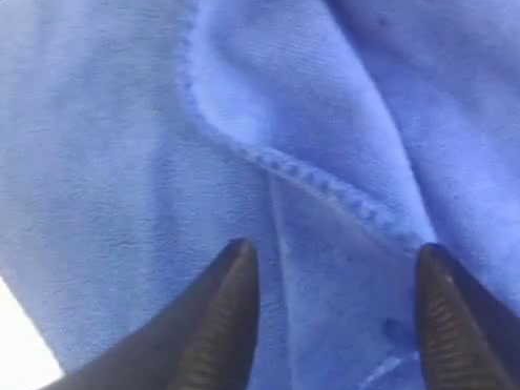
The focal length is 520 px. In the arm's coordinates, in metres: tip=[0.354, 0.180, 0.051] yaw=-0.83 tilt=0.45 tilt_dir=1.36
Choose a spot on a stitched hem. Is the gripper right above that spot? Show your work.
Stitched hem: pixel (315, 181)
Where the gripper would land: (357, 257)
Offset right in the picture ≈ -0.011 m
Offset up in the picture ≈ 0.021 m
Picture right, in the arm's axes = (cos(yaw), sin(yaw)) = (cos(-0.83), sin(-0.83)) = (0.675, -0.738)
Picture up, in the arm's axes = (-sin(yaw), cos(yaw)) = (0.738, 0.675)
Move = offset right × picture right + offset up × picture up = -0.011 × (0.675, -0.738) + 0.021 × (0.738, 0.675) = (0.008, 0.022) m
New position = tip + move = (0.354, 0.180) + (0.008, 0.022) = (0.362, 0.202) m
Distance to move = √(0.008² + 0.022²) = 0.023 m
Lined up (within 0.02 m)? 0.023 ≥ 0.02, so no
